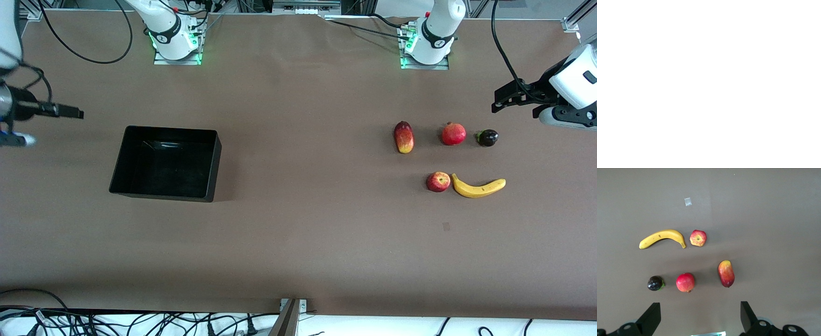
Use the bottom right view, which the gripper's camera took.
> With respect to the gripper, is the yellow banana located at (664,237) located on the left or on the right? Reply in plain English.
To bring the tool in line with the yellow banana located at (664,237), nudge it left.
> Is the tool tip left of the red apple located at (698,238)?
no
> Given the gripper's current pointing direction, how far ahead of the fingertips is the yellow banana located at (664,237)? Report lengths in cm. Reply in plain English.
The approach depth from the fingertips to the yellow banana located at (664,237) is about 39 centimetres.
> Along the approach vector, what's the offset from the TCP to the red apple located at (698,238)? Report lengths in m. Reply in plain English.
The forward offset of the red apple located at (698,238) from the gripper's fingertips along the approach axis is 0.37 metres.
